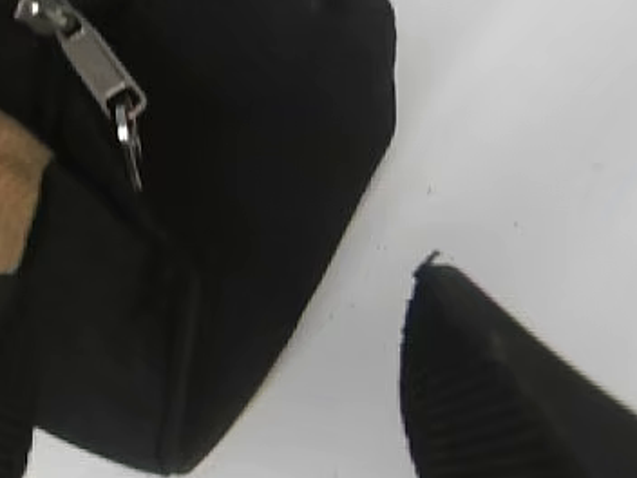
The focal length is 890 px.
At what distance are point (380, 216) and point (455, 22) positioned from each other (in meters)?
0.089

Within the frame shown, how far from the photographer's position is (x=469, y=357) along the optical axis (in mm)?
98

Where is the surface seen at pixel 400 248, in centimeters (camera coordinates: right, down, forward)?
(3.2, 0.4, 35.2)

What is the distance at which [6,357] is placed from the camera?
0.103 meters

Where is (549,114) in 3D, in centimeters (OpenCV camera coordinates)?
(9.2, -5.0, 36.6)

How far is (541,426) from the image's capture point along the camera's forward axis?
0.086m

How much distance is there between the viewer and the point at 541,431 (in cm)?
8.5

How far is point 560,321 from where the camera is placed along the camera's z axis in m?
0.351

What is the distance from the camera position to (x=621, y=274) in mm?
356

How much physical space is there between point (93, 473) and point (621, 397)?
0.197 meters

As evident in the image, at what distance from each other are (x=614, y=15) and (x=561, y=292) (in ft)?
0.387

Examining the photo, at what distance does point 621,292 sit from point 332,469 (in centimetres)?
12.8

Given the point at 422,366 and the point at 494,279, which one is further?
the point at 494,279

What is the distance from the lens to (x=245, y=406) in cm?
33.3

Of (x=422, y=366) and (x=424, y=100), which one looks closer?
(x=422, y=366)

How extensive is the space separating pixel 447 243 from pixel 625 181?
74 millimetres

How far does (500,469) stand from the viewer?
0.302 feet

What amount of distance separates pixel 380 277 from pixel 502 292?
1.81 inches

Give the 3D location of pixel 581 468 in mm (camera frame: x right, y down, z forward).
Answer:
(22, 19, 79)

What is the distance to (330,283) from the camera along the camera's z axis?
0.348 m
